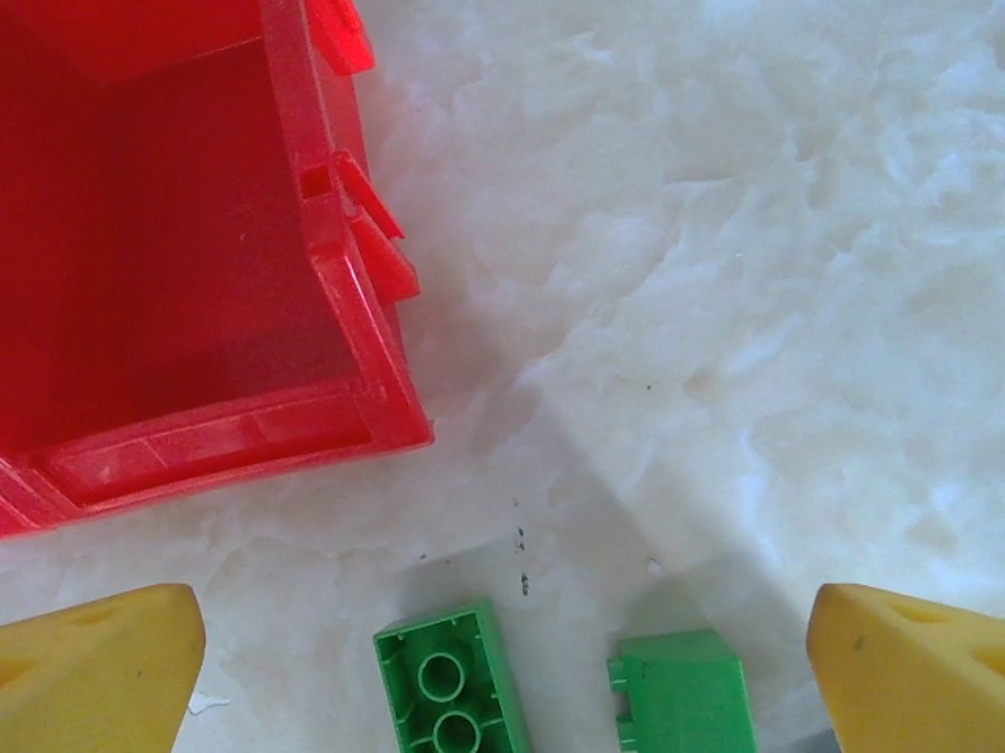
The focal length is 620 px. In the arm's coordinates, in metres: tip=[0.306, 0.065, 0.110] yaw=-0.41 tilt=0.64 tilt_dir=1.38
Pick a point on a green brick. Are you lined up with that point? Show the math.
Green brick: pixel (445, 667)
Going straight down, the gripper lands at: (555, 553)
Offset right in the image ≈ -0.032 m
Offset up in the image ≈ -0.031 m
Image right, in the arm's axes = (cos(yaw), sin(yaw)) = (cos(-0.41), sin(-0.41)) = (0.917, -0.399)
Image up, in the arm's axes = (-sin(yaw), cos(yaw)) = (0.399, 0.917)
Move = offset right × image right + offset up × image up = -0.032 × (0.917, -0.399) + (-0.031) × (0.399, 0.917) = (-0.042, -0.016) m
Goal = tip + move = (0.306, 0.065) + (-0.042, -0.016) = (0.264, 0.049) m
Length of the move = √((-0.042)² + (-0.016)²) = 0.045 m
Lined up (within 0.02 m)? 0.045 ≥ 0.02, so no
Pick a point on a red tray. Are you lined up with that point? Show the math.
Red tray: pixel (204, 273)
Going straight down, the gripper lands at: (555, 553)
Offset right in the image ≈ -0.124 m
Offset up in the image ≈ 0.095 m
Image right, in the arm's axes = (cos(yaw), sin(yaw)) = (cos(-0.41), sin(-0.41)) = (0.917, -0.399)
Image up, in the arm's axes = (-sin(yaw), cos(yaw)) = (0.399, 0.917)
Move = offset right × image right + offset up × image up = -0.124 × (0.917, -0.399) + 0.095 × (0.399, 0.917) = (-0.076, 0.137) m
Goal = tip + move = (0.306, 0.065) + (-0.076, 0.137) = (0.230, 0.202) m
Length of the move = √((-0.076)² + 0.137²) = 0.157 m
Lined up (within 0.02 m)? 0.157 ≥ 0.02, so no
